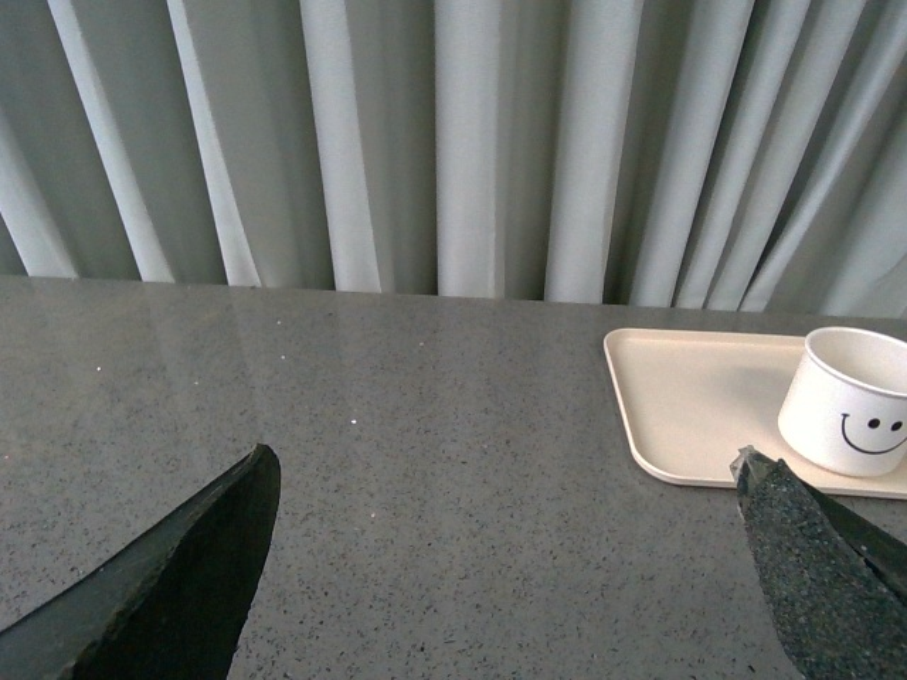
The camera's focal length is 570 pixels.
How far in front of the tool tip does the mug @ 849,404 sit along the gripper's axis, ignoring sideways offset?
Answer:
23.8 centimeters or so.
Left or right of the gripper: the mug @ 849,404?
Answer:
That's right.
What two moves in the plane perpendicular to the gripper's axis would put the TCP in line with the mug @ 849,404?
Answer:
The gripper should go 26.7 centimeters right and 15.8 centimeters down.
